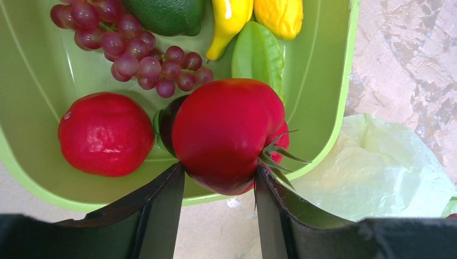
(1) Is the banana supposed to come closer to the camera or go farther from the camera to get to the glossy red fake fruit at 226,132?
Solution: closer
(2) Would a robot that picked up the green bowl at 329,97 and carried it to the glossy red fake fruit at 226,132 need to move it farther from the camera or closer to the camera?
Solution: closer
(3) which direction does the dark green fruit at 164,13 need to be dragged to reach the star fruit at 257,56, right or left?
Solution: right
